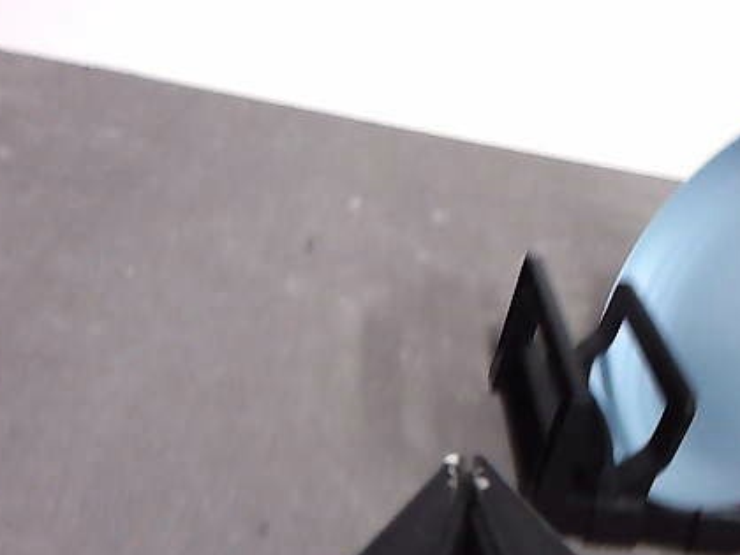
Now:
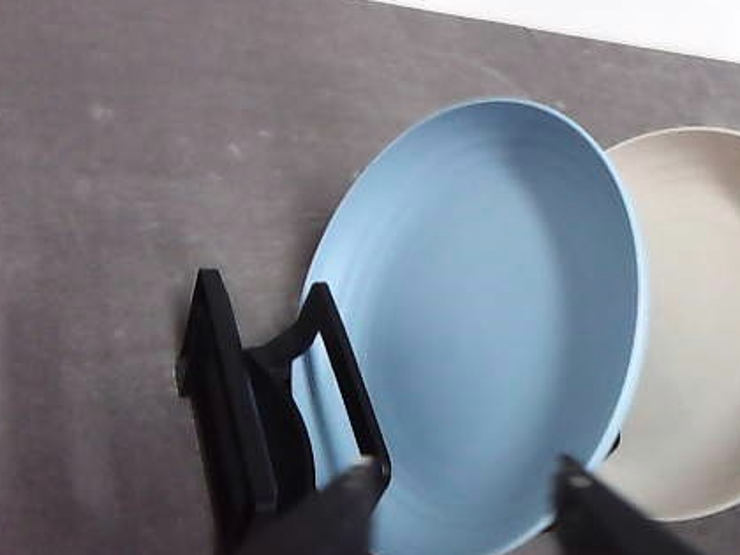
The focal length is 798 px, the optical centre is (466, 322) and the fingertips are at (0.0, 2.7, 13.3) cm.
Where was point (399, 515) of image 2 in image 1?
[686, 471]
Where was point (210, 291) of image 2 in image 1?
[537, 273]
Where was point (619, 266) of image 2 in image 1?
out of view
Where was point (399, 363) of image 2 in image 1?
[697, 358]
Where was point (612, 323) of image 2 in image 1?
out of view
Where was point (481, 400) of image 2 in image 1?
out of view
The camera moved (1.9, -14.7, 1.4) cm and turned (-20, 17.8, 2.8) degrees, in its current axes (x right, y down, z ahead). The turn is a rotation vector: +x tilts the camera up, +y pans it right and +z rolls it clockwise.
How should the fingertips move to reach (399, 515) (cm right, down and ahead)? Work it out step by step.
Same point in image 1: (686, 471)
Lens distortion: small
With the camera's turn undone = (686, 471) rotated by (20, -17.8, -2.8) degrees = (430, 183)
Disparity in y = 183 - 515 = -332 px
Pixels from centre = 183 - 322 = -139 px
Depth = (focal length · move down - pixels from centre · move ahead) / disparity = (798 · (-14.7) - (-139) · 1.4) / (-332) = (-11730.6 - (-194.6)) / (-332) = -11536 / (-332) = 34.7 cm
Right of the camera = (x - centre x) · depth / focal length = (399 - 466) · 34.7 / 798 = -2.9 cm
Down from the camera = (y - centre y) · depth / focal length = (515 - 322) · 34.7 / 798 = 8.4 cm
Offset = (right, down, depth) - fingertips = (-2.9, 8.4, 34.7) - (0.0, 2.7, 13.3) = (-2.9, 5.7, 21.4) cm
Is that point where the fingertips would close? no
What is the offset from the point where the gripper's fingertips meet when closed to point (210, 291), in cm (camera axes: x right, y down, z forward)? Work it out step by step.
Same point in image 1: (537, 273)
Lens distortion: small
With the camera's turn undone = (537, 273) rotated by (20, -17.8, -2.8) degrees = (268, -30)
Disparity in y = -30 - 291 = -321 px
Pixels from centre = -30 - 322 = -352 px
Depth = (focal length · move down - pixels from centre · move ahead) / disparity = (798 · (-14.7) - (-352) · 1.4) / (-321) = (-11730.6 - (-492.8)) / (-321) = -11237.8 / (-321) = 35.0 cm
Right of the camera = (x - centre x) · depth / focal length = (210 - 466) · 35.0 / 798 = -11.2 cm
Down from the camera = (y - centre y) · depth / focal length = (291 - 322) · 35.0 / 798 = -1.4 cm
Offset = (right, down, depth) - fingertips = (-11.2, -1.4, 35.0) - (0.0, 2.7, 13.3) = (-11.2, -4.1, 21.7) cm
Is that point where the fingertips would close? no
